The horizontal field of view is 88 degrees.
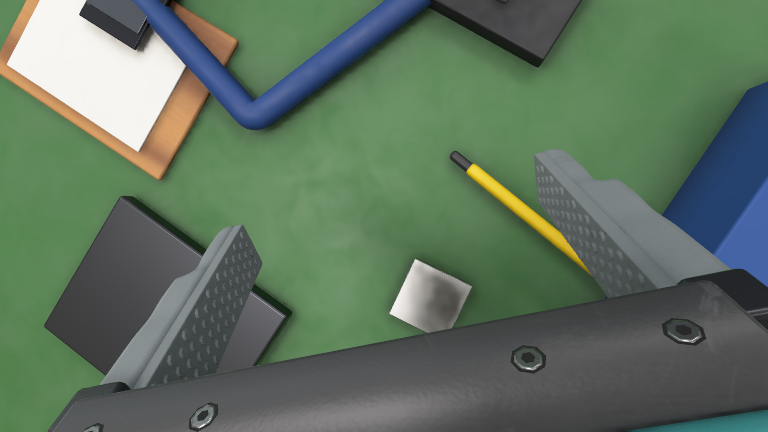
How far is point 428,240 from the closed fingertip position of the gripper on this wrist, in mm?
173

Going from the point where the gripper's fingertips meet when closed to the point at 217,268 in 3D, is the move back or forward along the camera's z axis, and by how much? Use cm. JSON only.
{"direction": "back", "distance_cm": 2.2}

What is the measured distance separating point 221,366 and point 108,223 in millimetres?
157

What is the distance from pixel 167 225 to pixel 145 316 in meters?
0.079

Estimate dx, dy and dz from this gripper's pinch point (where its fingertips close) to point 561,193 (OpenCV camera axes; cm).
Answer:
(5.1, -0.5, -3.4)

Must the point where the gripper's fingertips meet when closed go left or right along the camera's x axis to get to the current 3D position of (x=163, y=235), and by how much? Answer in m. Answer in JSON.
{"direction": "left", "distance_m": 0.187}

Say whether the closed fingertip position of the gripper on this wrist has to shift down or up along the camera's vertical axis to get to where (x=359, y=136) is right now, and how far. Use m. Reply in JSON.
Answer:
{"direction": "up", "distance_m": 0.064}

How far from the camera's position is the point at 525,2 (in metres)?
0.293

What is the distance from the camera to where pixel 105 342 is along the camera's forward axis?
0.343 metres

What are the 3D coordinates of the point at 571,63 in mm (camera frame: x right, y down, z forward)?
(144, -117, 306)

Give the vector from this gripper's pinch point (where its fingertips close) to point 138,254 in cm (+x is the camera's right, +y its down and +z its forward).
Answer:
(-21.0, 3.4, 18.5)

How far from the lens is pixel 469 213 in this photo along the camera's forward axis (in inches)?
12.48

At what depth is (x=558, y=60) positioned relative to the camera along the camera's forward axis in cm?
30.7

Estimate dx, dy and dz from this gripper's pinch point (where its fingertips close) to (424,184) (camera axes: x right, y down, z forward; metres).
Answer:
(0.031, -0.024, 0.169)

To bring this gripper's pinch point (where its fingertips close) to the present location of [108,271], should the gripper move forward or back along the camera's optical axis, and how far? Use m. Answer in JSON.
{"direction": "forward", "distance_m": 0.189}

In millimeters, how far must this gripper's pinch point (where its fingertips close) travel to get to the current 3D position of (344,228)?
182

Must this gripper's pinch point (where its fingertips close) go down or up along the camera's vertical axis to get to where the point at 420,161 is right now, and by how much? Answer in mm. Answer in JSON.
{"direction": "up", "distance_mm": 43}

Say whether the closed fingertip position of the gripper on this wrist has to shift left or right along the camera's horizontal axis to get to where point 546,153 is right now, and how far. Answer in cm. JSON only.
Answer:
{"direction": "right", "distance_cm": 5.4}

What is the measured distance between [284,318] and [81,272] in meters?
0.187

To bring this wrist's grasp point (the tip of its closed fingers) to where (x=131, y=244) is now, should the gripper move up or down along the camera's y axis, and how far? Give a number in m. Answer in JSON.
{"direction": "down", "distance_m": 0.026}
